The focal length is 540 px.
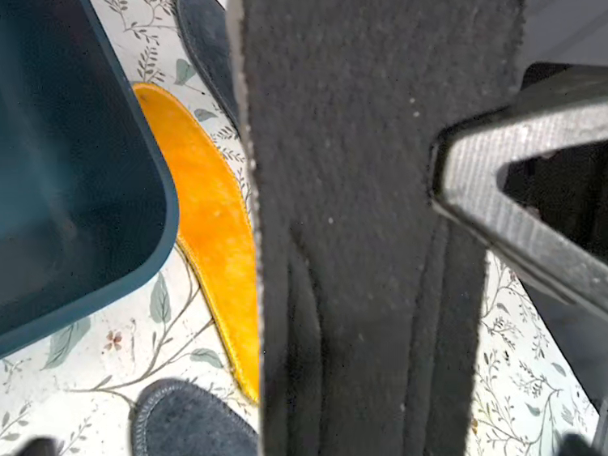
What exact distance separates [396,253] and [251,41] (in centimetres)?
5.4

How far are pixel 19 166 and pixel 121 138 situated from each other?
0.06m

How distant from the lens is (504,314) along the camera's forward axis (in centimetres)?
64.1

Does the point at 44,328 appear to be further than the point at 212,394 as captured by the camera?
No

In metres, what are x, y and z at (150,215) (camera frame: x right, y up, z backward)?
(-0.080, 0.008, -0.287)

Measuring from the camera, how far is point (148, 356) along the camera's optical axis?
12.63 inches

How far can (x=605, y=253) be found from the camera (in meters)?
0.14

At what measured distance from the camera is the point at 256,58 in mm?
82

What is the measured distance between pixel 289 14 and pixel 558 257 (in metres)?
0.08

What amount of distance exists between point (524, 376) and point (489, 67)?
563mm

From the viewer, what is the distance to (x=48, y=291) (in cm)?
28.8

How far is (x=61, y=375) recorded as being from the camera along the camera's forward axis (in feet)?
0.93

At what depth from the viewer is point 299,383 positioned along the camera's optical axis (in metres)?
0.11

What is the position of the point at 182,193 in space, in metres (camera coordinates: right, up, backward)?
(-0.084, 0.024, -0.376)

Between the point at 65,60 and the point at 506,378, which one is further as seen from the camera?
the point at 506,378

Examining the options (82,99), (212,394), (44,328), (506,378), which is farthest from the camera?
(506,378)

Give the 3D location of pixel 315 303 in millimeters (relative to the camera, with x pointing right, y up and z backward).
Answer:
(2, -13, -106)

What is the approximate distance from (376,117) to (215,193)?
303 millimetres

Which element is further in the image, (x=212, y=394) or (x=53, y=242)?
(x=212, y=394)

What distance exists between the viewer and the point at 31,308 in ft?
0.91

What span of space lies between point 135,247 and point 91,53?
10.4 centimetres

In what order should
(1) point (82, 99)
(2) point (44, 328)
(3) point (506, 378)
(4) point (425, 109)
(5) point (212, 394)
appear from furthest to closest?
1. (3) point (506, 378)
2. (5) point (212, 394)
3. (1) point (82, 99)
4. (2) point (44, 328)
5. (4) point (425, 109)

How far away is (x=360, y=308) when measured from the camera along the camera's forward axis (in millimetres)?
114
